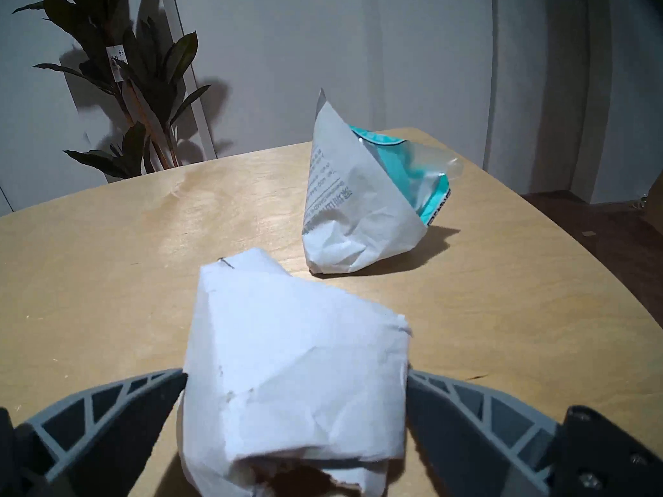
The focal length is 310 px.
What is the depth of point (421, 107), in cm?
125.5
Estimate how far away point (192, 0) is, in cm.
110.5
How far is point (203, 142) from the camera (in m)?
1.331
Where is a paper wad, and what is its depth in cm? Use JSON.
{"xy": [295, 365], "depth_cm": 9.1}
